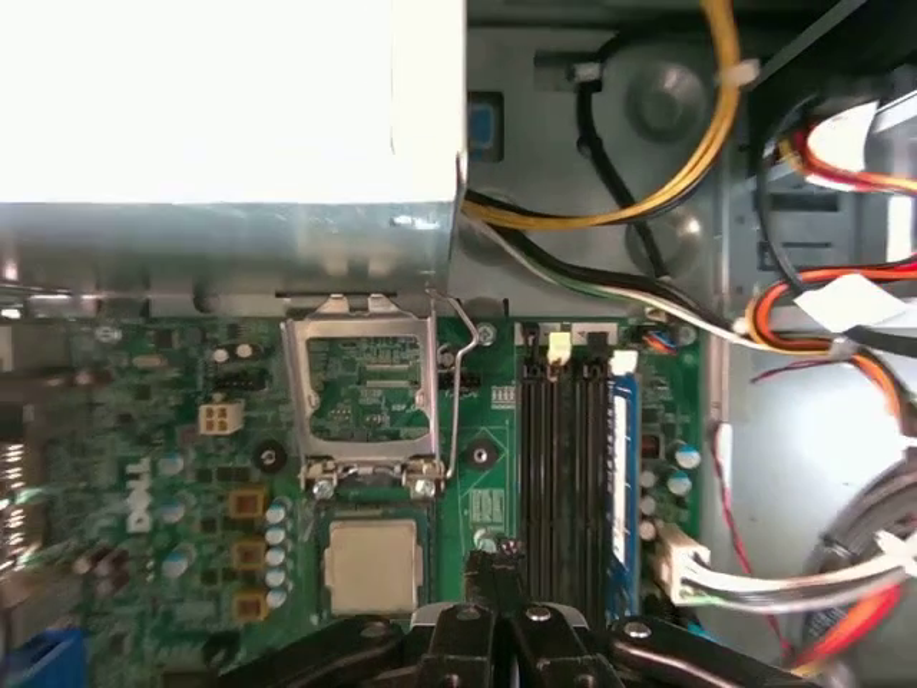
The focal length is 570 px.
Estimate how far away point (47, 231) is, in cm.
7.8
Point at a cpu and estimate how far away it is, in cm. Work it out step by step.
Location: (374, 564)
Opposite edges: (324, 567), (420, 567)
Size in pixels = 420 − 324 = 96 px
True size ≈ 3.4 cm
Distance = focal length × true size / size in pixels = 570 × 3.4 / 96 = 20.2 cm
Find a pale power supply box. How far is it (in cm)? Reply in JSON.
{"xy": [231, 101], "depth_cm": 5.9}
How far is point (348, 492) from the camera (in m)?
0.20
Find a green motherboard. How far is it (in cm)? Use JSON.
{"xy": [174, 475], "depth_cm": 20.0}
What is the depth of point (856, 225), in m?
0.21
